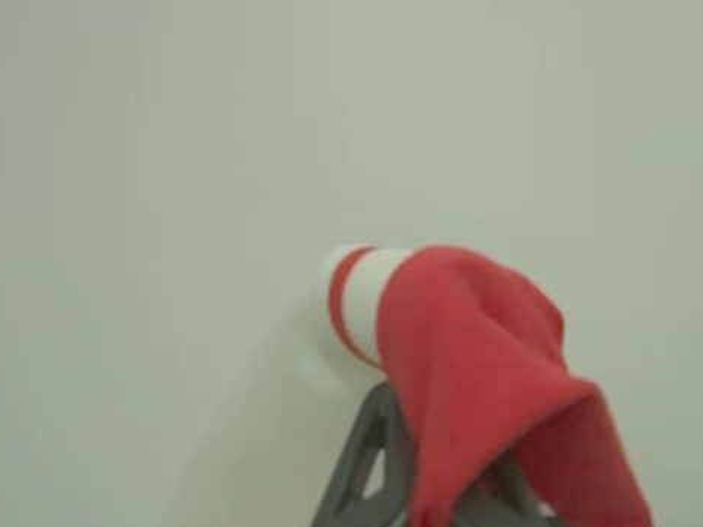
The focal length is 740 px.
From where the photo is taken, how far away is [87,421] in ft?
2.231

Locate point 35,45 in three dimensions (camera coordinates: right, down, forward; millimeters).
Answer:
(-256, -176, 650)

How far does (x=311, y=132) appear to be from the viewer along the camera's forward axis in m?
0.613

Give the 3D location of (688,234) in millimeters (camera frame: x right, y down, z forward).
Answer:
(335, -31, 700)

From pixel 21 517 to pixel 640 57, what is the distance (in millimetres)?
714

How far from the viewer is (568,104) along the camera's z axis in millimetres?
677

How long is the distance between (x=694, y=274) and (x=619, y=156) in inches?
5.61

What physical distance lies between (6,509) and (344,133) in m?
0.439

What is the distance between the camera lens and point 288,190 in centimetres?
60.5

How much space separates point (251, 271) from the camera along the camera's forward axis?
0.583m

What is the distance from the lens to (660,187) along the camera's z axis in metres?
0.697

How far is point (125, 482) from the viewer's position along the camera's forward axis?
680mm

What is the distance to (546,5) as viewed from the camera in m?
0.678

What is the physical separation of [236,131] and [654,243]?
1.306 ft

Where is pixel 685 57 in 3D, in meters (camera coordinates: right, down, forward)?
(0.335, -0.208, 0.724)

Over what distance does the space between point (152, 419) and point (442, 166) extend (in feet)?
1.118

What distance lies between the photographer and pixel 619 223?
2.222ft
